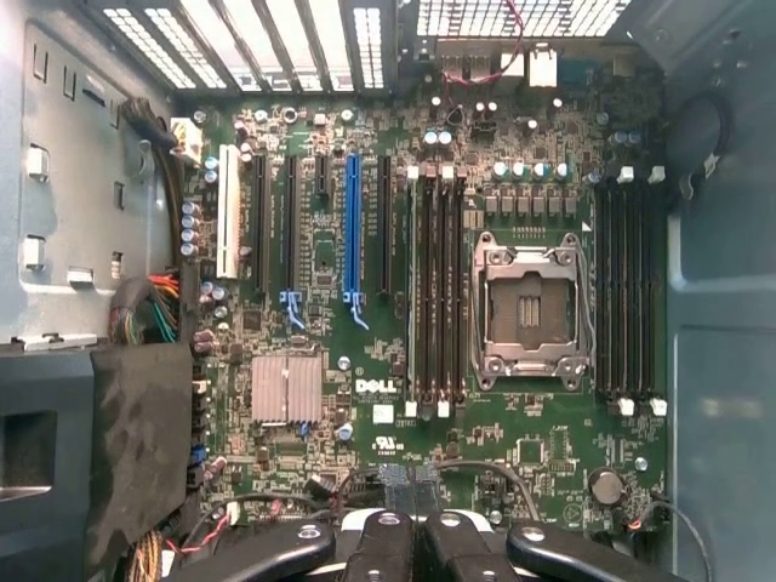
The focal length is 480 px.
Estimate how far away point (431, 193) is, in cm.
31.3
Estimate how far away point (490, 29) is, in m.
0.278
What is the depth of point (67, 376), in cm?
19.3
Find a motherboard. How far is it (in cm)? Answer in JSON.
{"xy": [432, 287], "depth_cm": 31.5}
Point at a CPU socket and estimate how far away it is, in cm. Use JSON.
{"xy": [529, 330], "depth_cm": 31.2}
